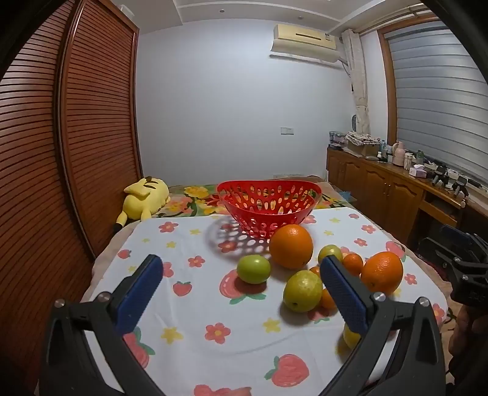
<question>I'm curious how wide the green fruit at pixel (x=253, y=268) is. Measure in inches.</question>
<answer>Roughly 2.2 in.</answer>
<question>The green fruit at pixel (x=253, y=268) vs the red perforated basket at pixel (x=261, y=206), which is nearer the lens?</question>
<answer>The green fruit.</answer>
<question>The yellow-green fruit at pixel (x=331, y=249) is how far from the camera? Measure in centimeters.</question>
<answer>Roughly 30.8 cm.</answer>
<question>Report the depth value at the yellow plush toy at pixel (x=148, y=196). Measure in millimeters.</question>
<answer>Roughly 1005 mm.</answer>
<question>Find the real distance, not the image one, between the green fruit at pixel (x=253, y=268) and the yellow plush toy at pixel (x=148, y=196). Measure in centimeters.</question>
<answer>Roughly 93.2 cm.</answer>
